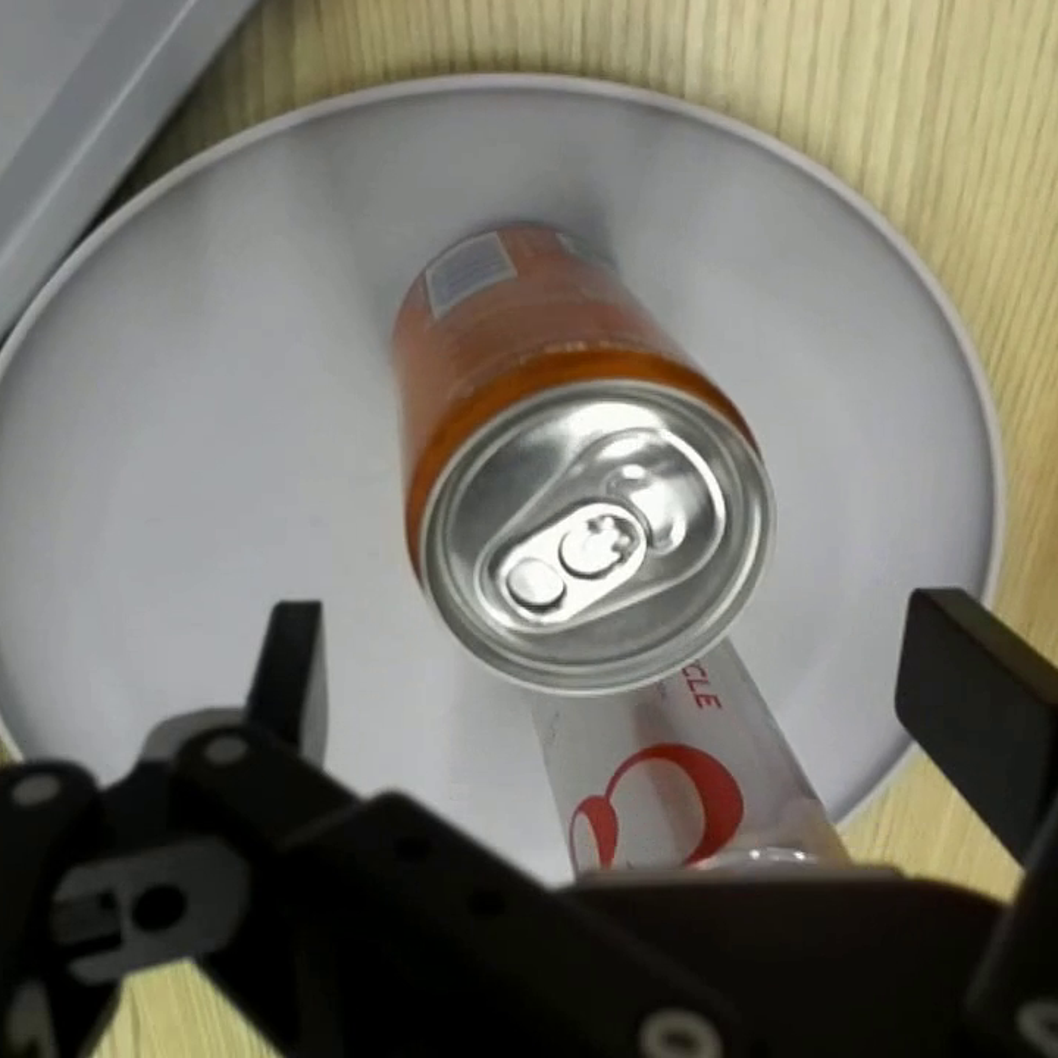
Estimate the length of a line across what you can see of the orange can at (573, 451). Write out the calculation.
Actual size ~ 5.2 cm
Edges: (421, 587), (683, 354)
Size in the image = sqrt((683 - 421)**2 + (587 - 354)**2) = 351 px
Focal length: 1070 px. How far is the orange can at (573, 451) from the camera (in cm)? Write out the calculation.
Depth = focal length * actual size / size in the image = 1070 * 5.2 / 351 = 15.9 cm
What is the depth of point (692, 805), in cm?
21.6
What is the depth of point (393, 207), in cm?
23.6
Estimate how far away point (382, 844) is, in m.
0.09
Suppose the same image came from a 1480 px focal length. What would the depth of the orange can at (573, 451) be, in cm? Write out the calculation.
Depth = focal length * actual size / size in the image = 1480 * 5.2 / 351 = 21.9 cm
